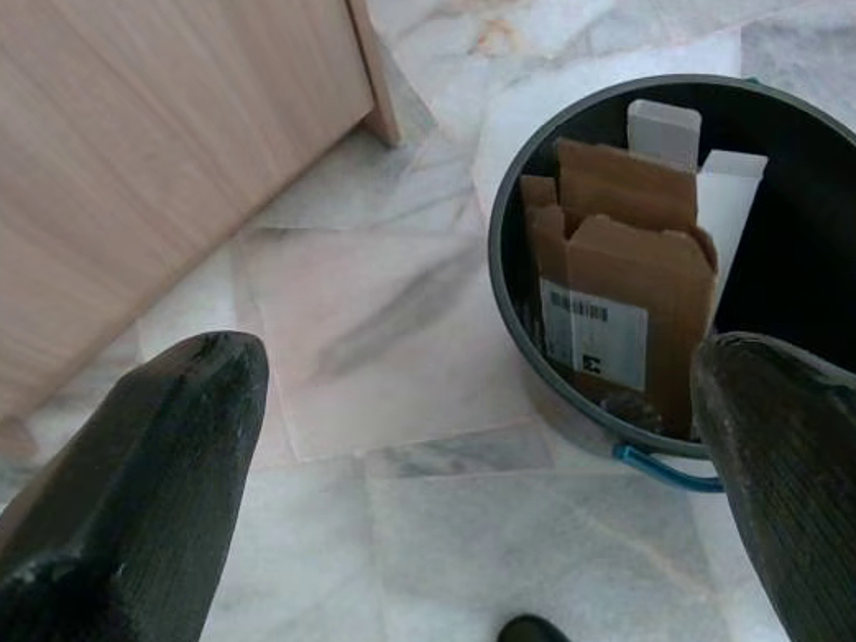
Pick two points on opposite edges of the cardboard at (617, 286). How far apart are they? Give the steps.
True size ≈ 13.5 cm
Edge pixels: (538, 274), (710, 302)
Apparent size = √((710 - 538)² + (302 - 274)²) = 174 px
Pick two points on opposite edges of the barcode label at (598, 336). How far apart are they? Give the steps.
True size ≈ 9.0 cm
Edge pixels: (544, 320), (646, 351)
Apparent size = √((646 - 544)² + (351 - 320)²) = 107 px
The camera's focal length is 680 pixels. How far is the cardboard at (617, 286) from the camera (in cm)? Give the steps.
Distance from the camera = focal length · true size / apparent size = 680 · 13.5 / 174 = 52.8 cm
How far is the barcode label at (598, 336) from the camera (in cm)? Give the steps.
Distance from the camera = focal length · true size / apparent size = 680 · 9.0 / 107 = 57.2 cm
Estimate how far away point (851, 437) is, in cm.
6.7
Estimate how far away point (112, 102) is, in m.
0.52
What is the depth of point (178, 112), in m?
0.58
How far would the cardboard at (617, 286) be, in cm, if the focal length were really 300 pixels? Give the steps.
Distance from the camera = focal length · true size / apparent size = 300 · 13.5 / 174 = 23.3 cm
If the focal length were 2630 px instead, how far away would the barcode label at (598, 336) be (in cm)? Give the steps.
Distance from the camera = focal length · true size / apparent size = 2630 · 9.0 / 107 = 221.2 cm
